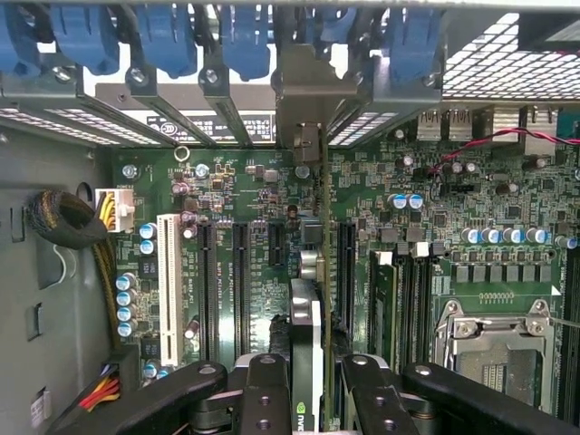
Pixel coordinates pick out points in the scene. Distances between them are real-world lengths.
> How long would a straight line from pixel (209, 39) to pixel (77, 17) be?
Somewhere around 3.1 cm.
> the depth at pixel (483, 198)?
It's about 21.5 cm away.
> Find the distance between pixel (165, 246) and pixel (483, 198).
It comes to 18.9 cm.
